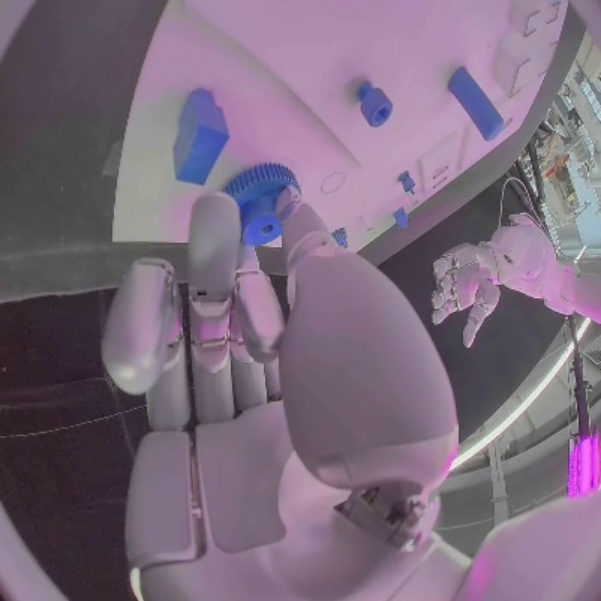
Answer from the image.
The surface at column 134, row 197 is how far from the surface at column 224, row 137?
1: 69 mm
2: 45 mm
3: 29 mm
1
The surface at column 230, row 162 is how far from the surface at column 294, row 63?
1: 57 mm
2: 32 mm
1
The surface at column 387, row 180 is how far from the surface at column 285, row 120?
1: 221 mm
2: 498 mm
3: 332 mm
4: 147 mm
4
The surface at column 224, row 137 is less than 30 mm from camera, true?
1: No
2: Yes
1
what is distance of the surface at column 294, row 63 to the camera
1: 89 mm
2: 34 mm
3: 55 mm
3
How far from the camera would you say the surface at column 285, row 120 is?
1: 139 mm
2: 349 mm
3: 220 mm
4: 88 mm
4
